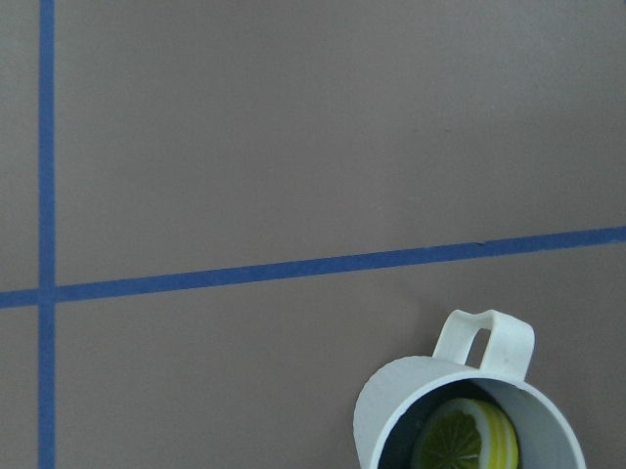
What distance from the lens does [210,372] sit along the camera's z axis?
0.27 metres

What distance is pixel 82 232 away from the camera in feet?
0.93

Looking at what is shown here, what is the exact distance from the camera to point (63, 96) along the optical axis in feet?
0.98

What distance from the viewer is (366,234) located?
0.28m

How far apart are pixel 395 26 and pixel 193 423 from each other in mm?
284

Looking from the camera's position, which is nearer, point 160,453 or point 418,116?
point 160,453

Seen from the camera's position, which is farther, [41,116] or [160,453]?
[41,116]

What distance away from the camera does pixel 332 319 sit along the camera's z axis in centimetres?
27.5

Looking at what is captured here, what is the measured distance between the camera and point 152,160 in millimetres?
291

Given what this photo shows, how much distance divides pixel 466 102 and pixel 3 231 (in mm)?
306

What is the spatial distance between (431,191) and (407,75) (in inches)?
3.17

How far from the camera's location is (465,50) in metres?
0.30

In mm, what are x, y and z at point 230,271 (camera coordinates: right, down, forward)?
(-51, 21, 280)

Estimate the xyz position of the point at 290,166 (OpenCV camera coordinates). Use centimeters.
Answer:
(-1.5, -4.5, 29.1)

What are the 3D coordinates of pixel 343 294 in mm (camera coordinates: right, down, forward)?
(18, 35, 277)

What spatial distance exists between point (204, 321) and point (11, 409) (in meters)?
0.12

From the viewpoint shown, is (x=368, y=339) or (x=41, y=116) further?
(x=41, y=116)

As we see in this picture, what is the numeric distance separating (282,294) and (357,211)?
70 millimetres

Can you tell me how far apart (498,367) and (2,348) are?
0.912ft

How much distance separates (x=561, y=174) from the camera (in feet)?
0.95

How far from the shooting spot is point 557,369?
0.27 m
